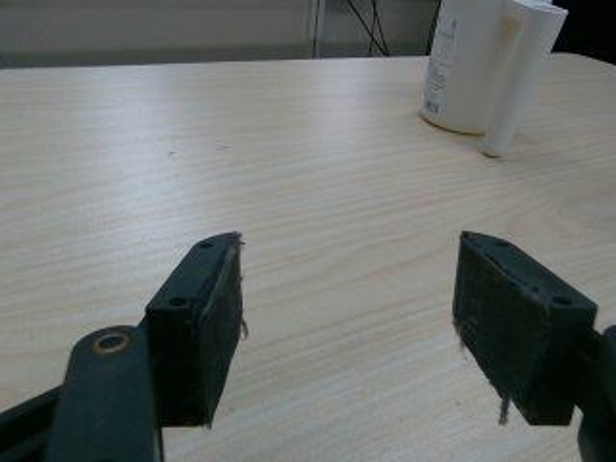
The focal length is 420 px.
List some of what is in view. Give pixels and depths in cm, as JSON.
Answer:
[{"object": "white mug", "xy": [474, 62], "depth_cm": 29.7}]

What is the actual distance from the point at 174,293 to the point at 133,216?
15.1 cm

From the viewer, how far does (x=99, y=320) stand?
0.156 meters

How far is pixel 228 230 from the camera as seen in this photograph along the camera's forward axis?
0.207 metres

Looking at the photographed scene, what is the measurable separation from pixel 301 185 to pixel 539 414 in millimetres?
190

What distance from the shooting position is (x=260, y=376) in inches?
5.64

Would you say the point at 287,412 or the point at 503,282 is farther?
the point at 287,412

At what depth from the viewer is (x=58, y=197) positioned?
0.217 metres

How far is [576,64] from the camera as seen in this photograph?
585 mm

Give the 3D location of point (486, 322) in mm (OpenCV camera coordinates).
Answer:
(38, 19, 88)

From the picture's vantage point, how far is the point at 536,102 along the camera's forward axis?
420mm

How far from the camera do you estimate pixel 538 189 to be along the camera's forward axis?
268 mm

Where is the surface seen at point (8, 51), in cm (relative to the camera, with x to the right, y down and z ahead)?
(-92.9, -55.9, 130.5)

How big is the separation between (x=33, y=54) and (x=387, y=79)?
54.05 inches

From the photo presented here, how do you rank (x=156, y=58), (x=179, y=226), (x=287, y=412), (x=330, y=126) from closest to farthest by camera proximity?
1. (x=287, y=412)
2. (x=179, y=226)
3. (x=330, y=126)
4. (x=156, y=58)

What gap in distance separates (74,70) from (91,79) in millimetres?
29

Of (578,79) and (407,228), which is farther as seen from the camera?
(578,79)

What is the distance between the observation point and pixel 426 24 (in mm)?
1748
